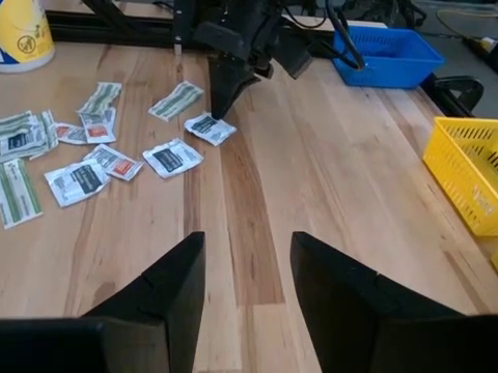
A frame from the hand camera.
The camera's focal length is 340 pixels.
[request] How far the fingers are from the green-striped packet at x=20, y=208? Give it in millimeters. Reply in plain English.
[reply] Close to 296 mm.
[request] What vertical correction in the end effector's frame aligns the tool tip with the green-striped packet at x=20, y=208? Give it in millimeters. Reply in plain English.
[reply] You'd move 79 mm down.
